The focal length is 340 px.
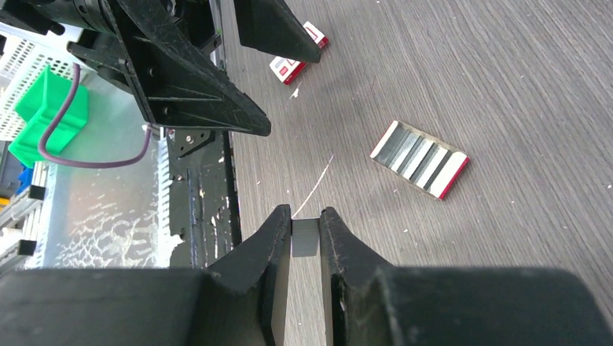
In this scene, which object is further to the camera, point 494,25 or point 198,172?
point 198,172

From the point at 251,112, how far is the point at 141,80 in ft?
0.222

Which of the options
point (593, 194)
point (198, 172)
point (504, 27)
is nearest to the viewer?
point (593, 194)

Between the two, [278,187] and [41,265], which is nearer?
[278,187]

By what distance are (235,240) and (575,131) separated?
315 millimetres

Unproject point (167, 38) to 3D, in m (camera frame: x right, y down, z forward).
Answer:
(-0.077, -0.075, 0.188)

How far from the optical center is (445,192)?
0.820ft

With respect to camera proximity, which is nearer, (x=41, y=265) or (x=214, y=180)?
(x=214, y=180)

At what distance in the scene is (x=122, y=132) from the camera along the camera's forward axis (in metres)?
0.583

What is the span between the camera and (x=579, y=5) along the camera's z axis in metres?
0.242

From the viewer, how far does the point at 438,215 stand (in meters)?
0.258

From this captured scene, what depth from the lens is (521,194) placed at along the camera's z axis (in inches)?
9.07

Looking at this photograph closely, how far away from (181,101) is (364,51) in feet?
0.650

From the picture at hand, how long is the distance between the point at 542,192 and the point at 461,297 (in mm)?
240

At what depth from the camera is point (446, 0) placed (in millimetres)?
305

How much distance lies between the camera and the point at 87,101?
0.706 m

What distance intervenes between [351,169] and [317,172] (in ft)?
0.124

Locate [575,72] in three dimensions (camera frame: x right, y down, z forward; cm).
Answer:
(18.8, -7.0, 23.2)

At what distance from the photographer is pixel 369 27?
1.138ft

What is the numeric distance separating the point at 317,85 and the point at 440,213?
187 mm

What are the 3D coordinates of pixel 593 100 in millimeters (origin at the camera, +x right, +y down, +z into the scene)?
(192, -48, 222)

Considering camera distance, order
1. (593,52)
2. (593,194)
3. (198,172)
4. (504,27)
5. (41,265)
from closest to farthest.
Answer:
(593,194) → (593,52) → (504,27) → (198,172) → (41,265)

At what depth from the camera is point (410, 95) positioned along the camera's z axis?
29.9cm
